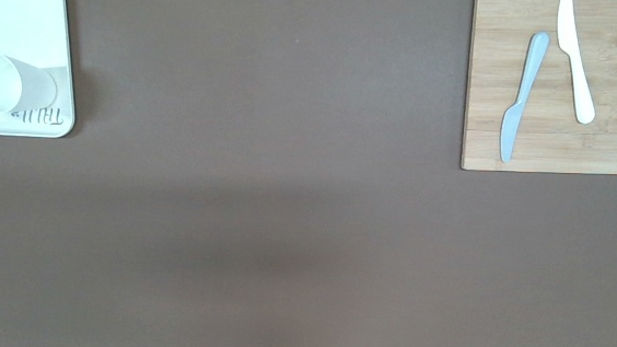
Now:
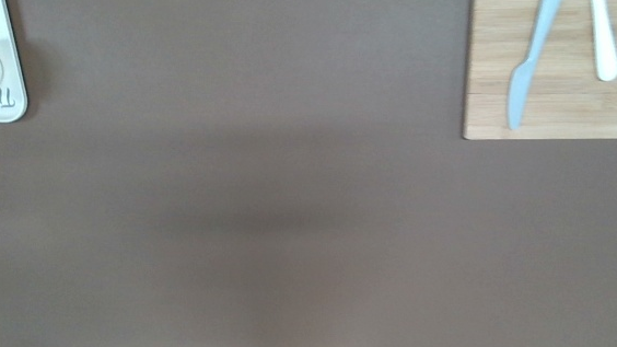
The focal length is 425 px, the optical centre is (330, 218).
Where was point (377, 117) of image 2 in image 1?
[386, 147]
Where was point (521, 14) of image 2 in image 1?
[511, 65]
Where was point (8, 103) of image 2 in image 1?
[56, 121]
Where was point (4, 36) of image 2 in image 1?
[63, 64]
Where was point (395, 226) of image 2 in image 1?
[398, 246]
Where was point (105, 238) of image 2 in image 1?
[129, 247]
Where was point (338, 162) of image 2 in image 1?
[349, 186]
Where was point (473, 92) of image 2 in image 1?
[470, 128]
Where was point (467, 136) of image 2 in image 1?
[465, 166]
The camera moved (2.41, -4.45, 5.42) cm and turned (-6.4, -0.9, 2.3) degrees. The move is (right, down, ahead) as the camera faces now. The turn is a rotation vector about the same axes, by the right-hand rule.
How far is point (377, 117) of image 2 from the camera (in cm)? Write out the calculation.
In image 1: (386, 147)
Lens distortion: small
Corrected for the turn = (386, 147) rotated by (6.4, 0.9, -2.3) degrees = (390, 94)
Parallax in y = 94 - 117 = -23 px
Pixels from centre = 94 - 218 = -124 px
Depth = (focal length * move down - pixels from centre * move ahead) / parallax = (425 * (-4.45) - (-124) * 5.42) / (-23) = (-1891.25 - (-672.08)) / (-23) = -1219.17 / (-23) = 53.0 cm
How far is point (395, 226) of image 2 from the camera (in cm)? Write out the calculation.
In image 1: (398, 246)
Lens distortion: small
Corrected for the turn = (398, 246) rotated by (6.4, 0.9, -2.3) degrees = (405, 196)
Parallax in y = 196 - 226 = -30 px
Pixels from centre = 196 - 218 = -22 px
Depth = (focal length * move down - pixels from centre * move ahead) / parallax = (425 * (-4.45) - (-22) * 5.42) / (-30) = (-1891.25 - (-119.24)) / (-30) = -1772.01 / (-30) = 59.1 cm
